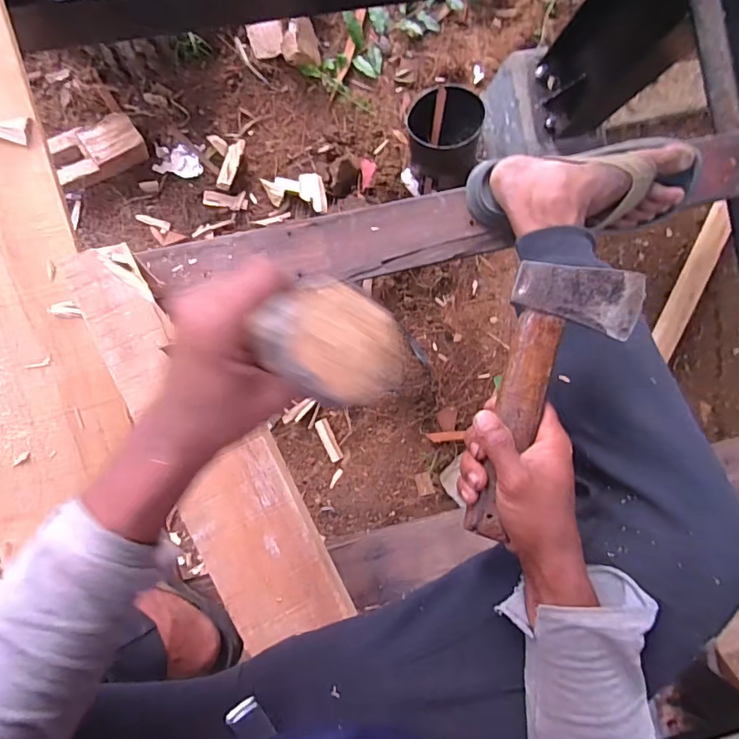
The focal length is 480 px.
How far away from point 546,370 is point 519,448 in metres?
0.07

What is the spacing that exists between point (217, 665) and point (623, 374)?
0.57m

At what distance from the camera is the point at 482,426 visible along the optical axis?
0.39 m

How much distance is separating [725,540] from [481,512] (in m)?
0.21

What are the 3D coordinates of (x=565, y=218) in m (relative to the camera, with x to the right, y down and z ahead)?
(0.222, -0.171, 0.544)

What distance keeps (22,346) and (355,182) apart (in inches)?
42.58

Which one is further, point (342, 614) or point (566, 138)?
point (566, 138)

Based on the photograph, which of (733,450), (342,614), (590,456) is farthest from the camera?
(733,450)

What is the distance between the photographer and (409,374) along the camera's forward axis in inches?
57.11

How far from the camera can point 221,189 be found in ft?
4.58

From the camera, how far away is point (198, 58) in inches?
55.09

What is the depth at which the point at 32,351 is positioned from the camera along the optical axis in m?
0.58

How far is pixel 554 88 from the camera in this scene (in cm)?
126.0

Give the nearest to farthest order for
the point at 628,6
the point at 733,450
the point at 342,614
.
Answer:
1. the point at 342,614
2. the point at 733,450
3. the point at 628,6

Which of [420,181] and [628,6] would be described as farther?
[420,181]

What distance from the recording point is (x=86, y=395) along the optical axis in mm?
583

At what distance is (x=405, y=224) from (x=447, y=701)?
0.53 metres

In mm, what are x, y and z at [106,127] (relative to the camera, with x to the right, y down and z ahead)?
(-723, -665, 1320)

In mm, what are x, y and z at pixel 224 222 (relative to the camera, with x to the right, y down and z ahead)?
(-430, -437, 1426)

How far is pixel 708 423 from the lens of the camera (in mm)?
1578

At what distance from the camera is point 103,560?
26.7 centimetres

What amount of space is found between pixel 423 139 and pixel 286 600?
1.25 metres

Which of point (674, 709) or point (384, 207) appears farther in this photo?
point (674, 709)
